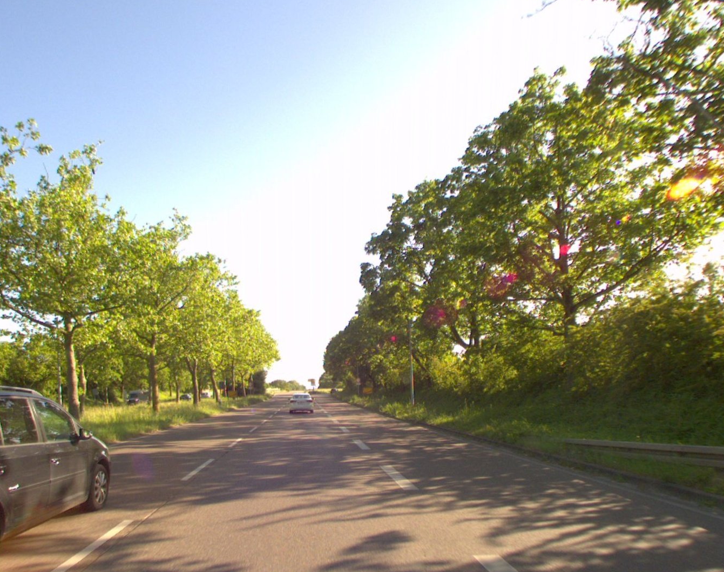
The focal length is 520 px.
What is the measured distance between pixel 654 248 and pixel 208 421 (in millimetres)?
23359

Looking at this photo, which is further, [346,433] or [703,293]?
[346,433]

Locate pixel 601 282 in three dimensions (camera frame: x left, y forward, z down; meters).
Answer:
(-9.18, 22.14, 0.05)

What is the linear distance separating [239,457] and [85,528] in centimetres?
698

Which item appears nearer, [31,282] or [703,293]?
[703,293]

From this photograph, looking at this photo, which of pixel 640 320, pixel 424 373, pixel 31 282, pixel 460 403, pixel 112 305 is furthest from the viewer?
pixel 424 373

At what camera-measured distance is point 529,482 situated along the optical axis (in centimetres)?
902

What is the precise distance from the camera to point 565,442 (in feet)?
39.4

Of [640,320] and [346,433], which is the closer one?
[640,320]

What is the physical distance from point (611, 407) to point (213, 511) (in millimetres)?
12693

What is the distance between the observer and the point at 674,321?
1361 cm

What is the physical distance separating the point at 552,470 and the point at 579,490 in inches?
86.5

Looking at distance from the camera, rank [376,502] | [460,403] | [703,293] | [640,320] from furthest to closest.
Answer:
[460,403] → [640,320] → [703,293] → [376,502]

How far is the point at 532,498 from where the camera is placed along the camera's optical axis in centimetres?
747

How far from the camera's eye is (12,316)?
20.2 meters

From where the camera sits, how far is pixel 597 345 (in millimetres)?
15550

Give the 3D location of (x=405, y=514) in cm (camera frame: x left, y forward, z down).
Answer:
(-55, 642, 287)

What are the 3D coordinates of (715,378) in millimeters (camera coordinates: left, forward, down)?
(-8394, 13487, 2284)

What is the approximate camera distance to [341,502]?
23.5 feet

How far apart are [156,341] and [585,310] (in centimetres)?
2576

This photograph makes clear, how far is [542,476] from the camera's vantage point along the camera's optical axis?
31.6ft

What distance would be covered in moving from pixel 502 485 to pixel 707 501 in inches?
105

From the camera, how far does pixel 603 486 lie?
857cm
